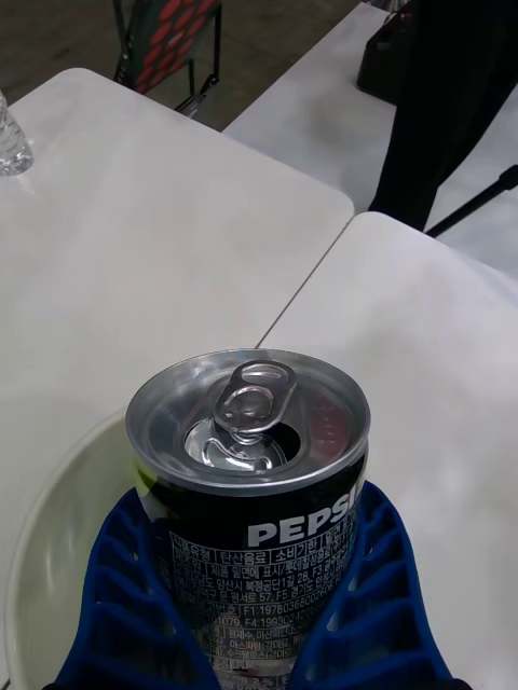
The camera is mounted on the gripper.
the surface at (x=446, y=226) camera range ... 133.4 cm
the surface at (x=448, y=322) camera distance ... 56.0 cm
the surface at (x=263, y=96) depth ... 195.4 cm
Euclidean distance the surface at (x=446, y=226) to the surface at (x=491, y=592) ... 116.5 cm
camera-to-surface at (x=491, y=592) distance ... 42.3 cm
